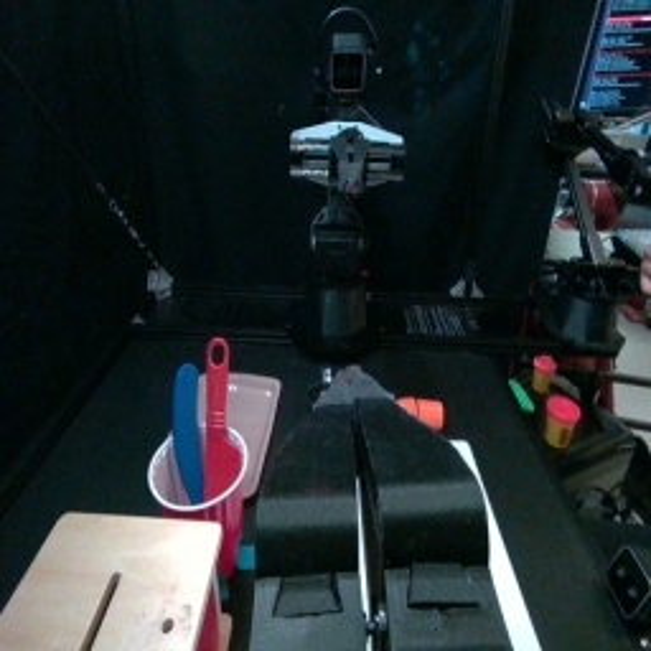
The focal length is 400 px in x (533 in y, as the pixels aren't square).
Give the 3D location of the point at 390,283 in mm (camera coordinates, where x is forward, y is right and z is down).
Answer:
(958, 151, -80)

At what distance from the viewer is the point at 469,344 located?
78.0 centimetres

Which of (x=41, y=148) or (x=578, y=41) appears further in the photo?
(x=578, y=41)

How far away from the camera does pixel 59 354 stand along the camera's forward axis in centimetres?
65.7

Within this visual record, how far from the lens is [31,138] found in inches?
23.22

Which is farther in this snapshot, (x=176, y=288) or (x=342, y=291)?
(x=176, y=288)

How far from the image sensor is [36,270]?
0.61m

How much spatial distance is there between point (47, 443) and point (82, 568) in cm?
34.0

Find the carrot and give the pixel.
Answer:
(420, 410)

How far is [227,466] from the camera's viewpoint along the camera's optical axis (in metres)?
0.45

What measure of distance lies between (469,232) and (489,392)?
32.9cm

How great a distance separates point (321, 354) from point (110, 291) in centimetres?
43.5

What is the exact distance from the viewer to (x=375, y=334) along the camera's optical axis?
0.78m

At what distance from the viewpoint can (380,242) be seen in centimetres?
92.7

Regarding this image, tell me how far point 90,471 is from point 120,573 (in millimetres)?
292

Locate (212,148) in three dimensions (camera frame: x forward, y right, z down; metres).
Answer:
(0.892, -0.258, -0.302)

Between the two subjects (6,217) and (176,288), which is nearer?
(6,217)

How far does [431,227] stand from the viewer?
90.7 centimetres
